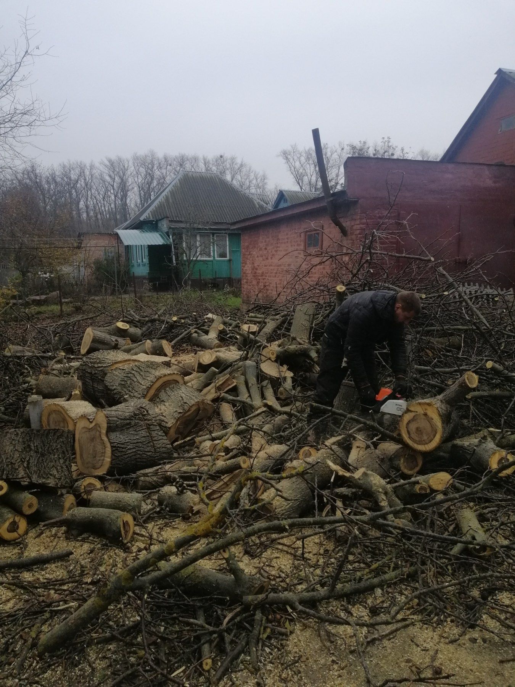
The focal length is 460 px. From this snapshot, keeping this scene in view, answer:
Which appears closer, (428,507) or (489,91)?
(428,507)

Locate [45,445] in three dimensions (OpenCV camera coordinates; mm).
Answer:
(-1704, 816, 3703)

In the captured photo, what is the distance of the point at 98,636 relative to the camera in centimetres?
244

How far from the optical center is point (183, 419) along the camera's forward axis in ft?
16.0

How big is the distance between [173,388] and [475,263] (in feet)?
17.3

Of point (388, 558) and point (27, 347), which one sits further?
point (27, 347)

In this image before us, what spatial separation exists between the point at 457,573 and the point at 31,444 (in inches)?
128

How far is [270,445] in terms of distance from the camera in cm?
437

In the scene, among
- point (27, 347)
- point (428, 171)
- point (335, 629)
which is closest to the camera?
point (335, 629)

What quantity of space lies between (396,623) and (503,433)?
6.32ft

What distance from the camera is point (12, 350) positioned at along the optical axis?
6707 mm

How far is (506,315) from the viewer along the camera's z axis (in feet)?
19.4

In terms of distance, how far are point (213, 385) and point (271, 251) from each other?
29.0ft

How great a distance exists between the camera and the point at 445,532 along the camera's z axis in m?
3.26

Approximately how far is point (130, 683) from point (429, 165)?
1069cm

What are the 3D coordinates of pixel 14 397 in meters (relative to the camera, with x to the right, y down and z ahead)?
(-2.98, 0.66, 5.67)

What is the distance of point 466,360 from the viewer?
5191 mm

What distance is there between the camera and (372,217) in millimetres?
9781

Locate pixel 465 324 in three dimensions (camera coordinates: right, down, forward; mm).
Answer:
(2610, -232, 5777)

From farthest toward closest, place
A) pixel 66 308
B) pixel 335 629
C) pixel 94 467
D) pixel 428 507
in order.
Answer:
pixel 66 308 → pixel 94 467 → pixel 428 507 → pixel 335 629

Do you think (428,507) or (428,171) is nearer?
(428,507)

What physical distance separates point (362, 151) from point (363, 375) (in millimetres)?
26235

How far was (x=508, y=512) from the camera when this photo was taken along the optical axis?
137 inches
